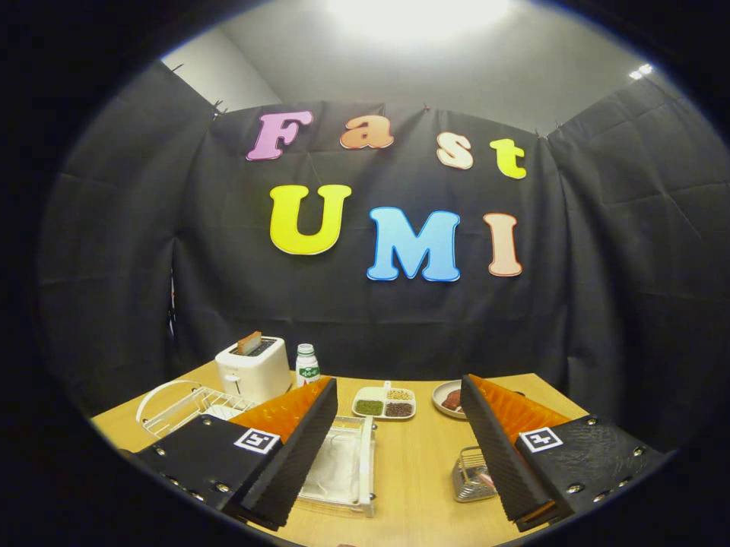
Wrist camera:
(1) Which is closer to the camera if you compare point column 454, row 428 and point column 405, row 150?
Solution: point column 454, row 428
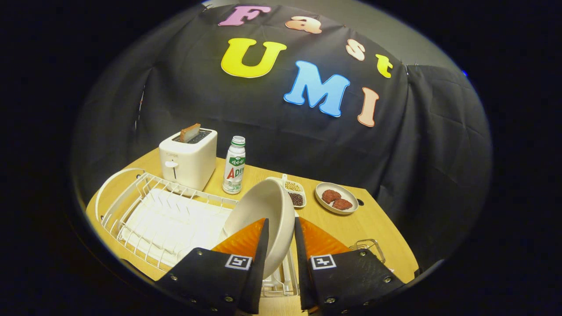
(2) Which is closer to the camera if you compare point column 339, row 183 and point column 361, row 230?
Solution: point column 361, row 230
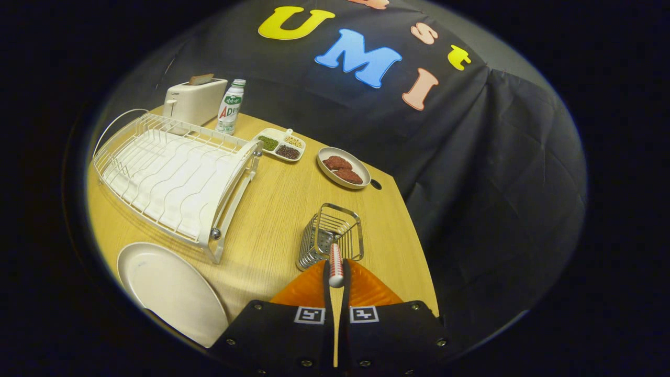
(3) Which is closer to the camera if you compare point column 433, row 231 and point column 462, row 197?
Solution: point column 462, row 197
